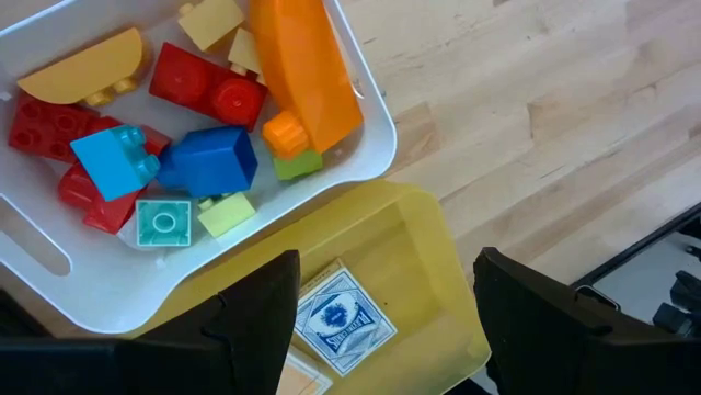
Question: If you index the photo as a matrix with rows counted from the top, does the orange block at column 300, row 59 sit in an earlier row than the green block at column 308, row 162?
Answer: yes

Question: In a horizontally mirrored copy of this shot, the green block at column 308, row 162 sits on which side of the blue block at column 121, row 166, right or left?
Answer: left

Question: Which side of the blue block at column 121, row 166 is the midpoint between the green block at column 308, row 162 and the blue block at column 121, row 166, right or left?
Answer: right

